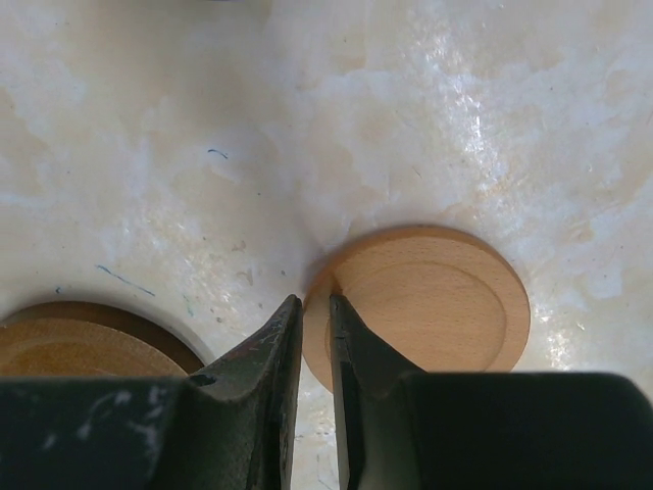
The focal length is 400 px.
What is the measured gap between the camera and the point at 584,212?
0.455 feet

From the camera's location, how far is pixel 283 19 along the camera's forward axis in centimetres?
11.4

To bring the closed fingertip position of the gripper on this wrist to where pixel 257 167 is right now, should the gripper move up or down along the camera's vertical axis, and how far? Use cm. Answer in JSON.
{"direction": "up", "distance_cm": 4.7}

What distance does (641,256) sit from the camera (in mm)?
146

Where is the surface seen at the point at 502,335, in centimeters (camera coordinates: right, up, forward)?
(7.0, -3.5, 15.9)

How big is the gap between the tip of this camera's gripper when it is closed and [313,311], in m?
0.008

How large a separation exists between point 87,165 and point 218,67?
58 millimetres

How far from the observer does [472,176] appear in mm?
134

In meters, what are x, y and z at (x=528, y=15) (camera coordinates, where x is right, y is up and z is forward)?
(0.057, 0.066, 0.112)

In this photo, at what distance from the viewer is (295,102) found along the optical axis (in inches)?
4.92

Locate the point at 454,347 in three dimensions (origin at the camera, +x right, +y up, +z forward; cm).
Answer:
(5.2, -4.0, 16.2)

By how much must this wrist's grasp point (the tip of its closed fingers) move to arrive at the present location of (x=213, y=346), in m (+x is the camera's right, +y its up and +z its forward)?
(-0.044, -0.022, 0.021)

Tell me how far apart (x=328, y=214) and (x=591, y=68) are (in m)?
0.092

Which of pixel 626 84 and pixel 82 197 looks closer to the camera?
pixel 626 84

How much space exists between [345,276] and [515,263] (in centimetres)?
6.4

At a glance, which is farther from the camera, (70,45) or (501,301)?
(501,301)

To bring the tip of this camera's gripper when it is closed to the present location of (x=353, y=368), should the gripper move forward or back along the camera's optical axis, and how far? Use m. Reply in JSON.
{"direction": "back", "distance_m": 0.066}

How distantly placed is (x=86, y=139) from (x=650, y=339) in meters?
0.228

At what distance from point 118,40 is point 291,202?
2.81 inches

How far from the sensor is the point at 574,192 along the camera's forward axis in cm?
13.6

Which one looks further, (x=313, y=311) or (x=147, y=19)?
(x=313, y=311)

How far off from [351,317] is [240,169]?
0.062 meters

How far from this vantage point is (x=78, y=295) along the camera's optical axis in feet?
0.525

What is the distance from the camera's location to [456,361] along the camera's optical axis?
16.6 cm

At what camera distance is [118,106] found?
12.7 cm
